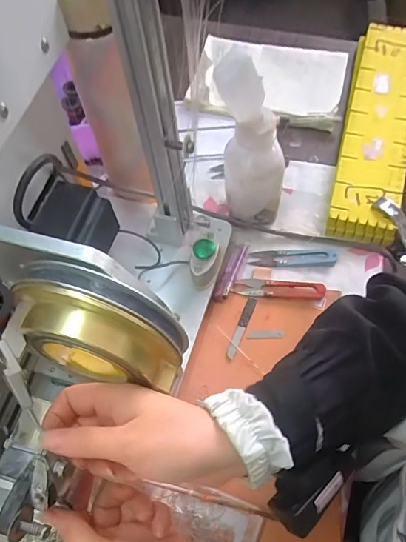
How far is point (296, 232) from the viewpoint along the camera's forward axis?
0.521m

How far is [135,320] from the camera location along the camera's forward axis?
25.4 cm

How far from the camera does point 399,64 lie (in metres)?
0.647

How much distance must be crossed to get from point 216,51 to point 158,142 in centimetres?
36.1

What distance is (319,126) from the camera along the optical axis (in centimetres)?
61.7

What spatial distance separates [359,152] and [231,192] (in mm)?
180

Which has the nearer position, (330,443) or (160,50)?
(330,443)

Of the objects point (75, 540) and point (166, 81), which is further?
point (166, 81)

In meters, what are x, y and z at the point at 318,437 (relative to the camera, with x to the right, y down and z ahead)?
(0.083, 0.120, 0.269)

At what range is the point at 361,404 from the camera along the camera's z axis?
0.262 metres

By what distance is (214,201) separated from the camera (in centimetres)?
56.6

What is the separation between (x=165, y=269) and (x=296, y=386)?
0.244 m

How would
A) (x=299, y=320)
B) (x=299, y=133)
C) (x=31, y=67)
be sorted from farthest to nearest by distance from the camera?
1. (x=299, y=133)
2. (x=299, y=320)
3. (x=31, y=67)

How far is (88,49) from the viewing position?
1.355 ft

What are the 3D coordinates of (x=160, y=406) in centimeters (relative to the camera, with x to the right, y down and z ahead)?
(-2.7, 9.1, 25.8)

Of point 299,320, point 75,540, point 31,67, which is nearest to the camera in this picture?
point 75,540

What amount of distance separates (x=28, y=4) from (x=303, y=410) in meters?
0.337

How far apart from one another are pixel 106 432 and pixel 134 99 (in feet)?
0.859

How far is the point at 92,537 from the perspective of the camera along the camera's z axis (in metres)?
0.252

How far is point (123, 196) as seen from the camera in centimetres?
53.9

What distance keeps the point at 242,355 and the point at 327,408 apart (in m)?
0.176

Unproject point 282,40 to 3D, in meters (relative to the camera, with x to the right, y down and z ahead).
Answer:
(0.125, -0.319, 0.726)

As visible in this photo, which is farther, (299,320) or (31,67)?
(299,320)
